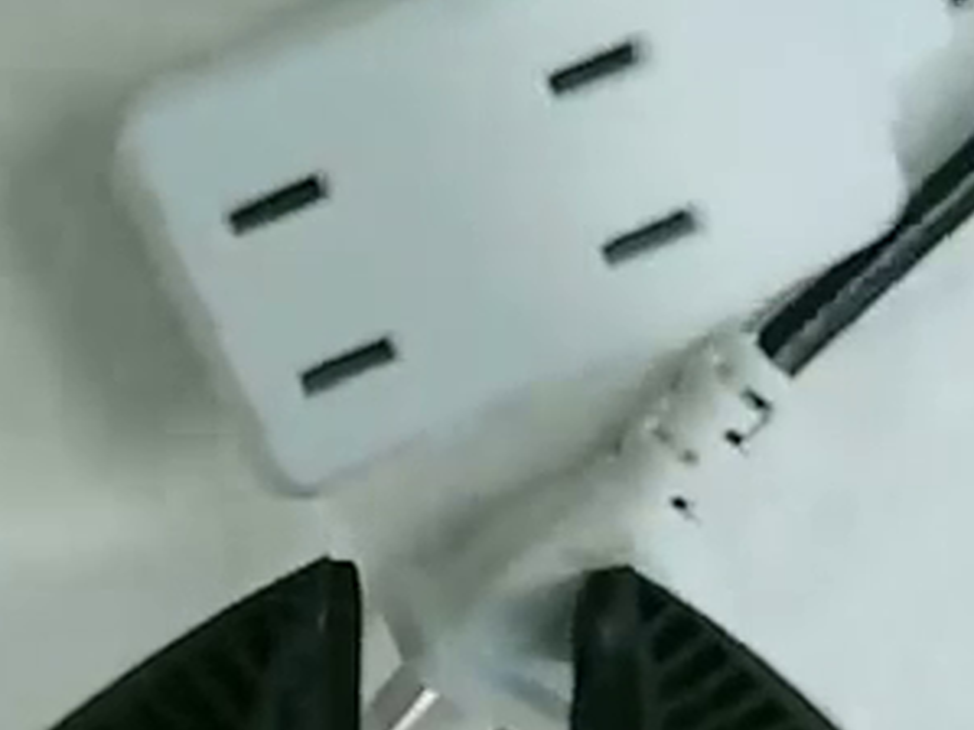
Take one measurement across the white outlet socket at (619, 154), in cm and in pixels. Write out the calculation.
Real size ≈ 5.6 cm
Edges: (180, 305), (947, 42)
Size in the image = √((947 - 180)² + (305 - 42)²) = 811 px
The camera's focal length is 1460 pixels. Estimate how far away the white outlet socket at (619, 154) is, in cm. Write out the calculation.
Distance = focal length × real size / size in the image = 1460 × 5.6 / 811 = 10.1 cm
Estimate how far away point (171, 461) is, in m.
0.126
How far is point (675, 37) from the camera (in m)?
0.092
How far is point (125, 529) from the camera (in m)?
0.128
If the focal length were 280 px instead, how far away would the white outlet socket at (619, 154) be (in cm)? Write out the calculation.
Distance = focal length × real size / size in the image = 280 × 5.6 / 811 = 1.9 cm
